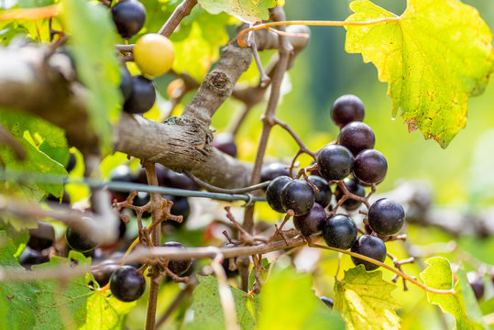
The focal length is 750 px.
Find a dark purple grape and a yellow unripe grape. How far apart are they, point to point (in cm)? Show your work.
Dark purple grape: at (386, 216), depth ≈ 42.4 cm
Yellow unripe grape: at (153, 54), depth ≈ 38.3 cm
Offset in the image plane ≈ 15.4 cm
Depth offset = 42.4 - 38.3 = 4.1 cm
Distance = sqrt(offset in the image plane^2 + depth offset^2) = sqrt(15.4^2 + 4.1^2) = 15.9 cm
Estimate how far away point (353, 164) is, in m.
0.443
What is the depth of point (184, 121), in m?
0.421
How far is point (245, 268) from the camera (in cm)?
46.7
